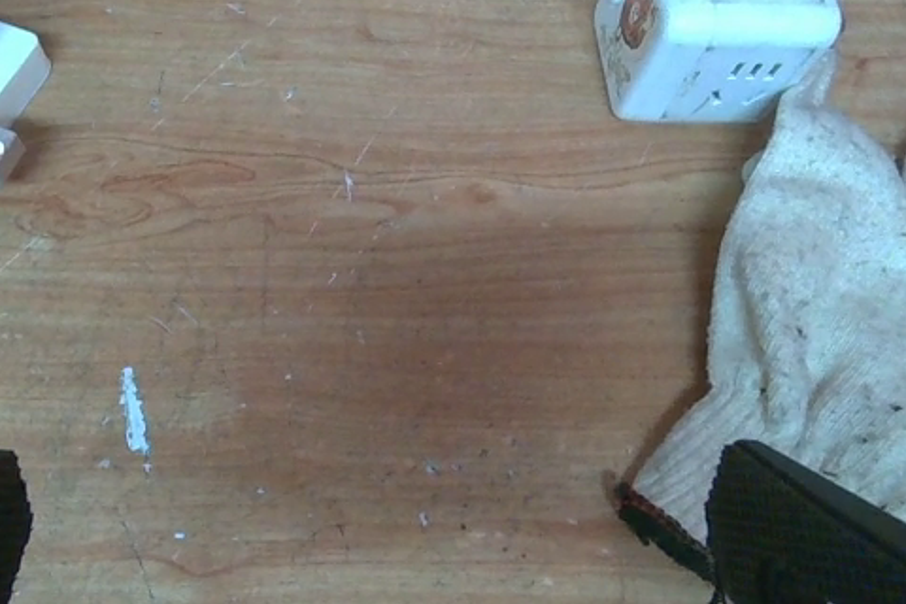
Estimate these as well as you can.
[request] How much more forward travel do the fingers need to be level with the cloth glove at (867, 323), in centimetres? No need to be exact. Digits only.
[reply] 12
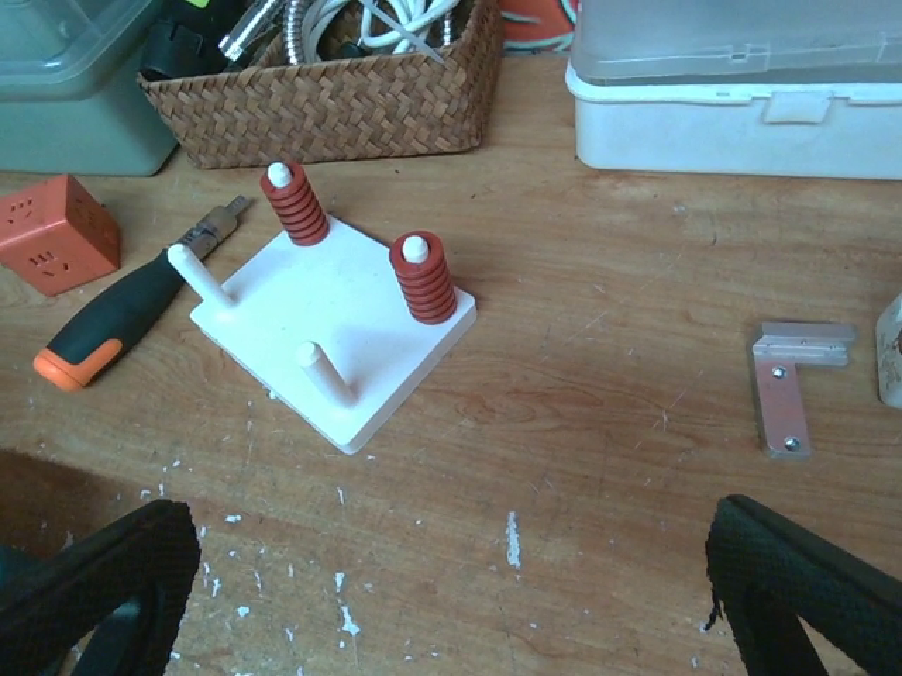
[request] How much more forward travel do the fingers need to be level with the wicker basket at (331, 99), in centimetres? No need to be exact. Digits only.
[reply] 36
